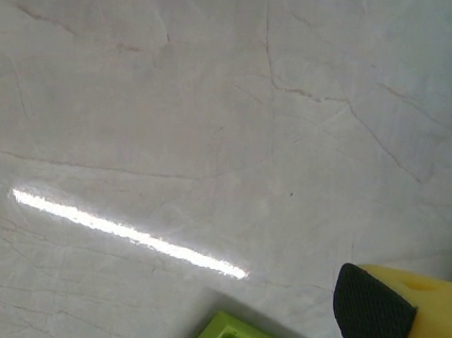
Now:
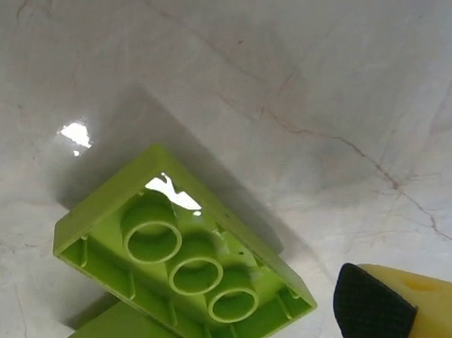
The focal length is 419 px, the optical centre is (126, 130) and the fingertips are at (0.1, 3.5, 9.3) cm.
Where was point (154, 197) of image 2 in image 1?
[226, 336]
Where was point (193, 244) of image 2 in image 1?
out of view
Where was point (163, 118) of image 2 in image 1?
[220, 296]
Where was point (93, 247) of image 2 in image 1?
out of view
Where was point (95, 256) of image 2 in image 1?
out of view
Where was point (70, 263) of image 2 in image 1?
out of view
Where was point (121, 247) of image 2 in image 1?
out of view
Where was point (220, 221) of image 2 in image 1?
out of view
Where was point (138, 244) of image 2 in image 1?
out of view
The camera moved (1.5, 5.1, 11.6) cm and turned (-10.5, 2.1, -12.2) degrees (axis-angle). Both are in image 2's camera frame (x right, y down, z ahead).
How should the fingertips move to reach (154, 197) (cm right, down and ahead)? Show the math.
Match in image 1: (226, 336)
Lens distortion: too large to triangulate
Estimated depth ~ 9.1 cm
Right of the camera = (x - centre x) * depth / focal length = (154 - 126) * 9.1 / 419 = 0.6 cm
Down from the camera = (y - centre y) * depth / focal length = (197 - 130) * 9.1 / 419 = 1.5 cm
Offset = (right, down, depth) - fingertips = (0.6, 1.5, 9.1) - (0.1, 3.5, 9.3) = (0.5, -2.0, -0.2) cm
Would the fingertips close on that exact spot? no
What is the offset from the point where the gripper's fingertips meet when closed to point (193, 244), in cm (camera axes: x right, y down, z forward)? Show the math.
Match in image 1: out of view, so can't triangulate
Estimated depth ~ 9.6 cm
Right of the camera = (x - centre x) * depth / focal length = (193 - 126) * 9.6 / 419 = 1.5 cm
Down from the camera = (y - centre y) * depth / focal length = (244 - 130) * 9.6 / 419 = 2.6 cm
Offset = (right, down, depth) - fingertips = (1.5, 2.6, 9.6) - (0.1, 3.5, 9.3) = (1.4, -0.9, 0.3) cm
Would the fingertips close on that exact spot? maybe
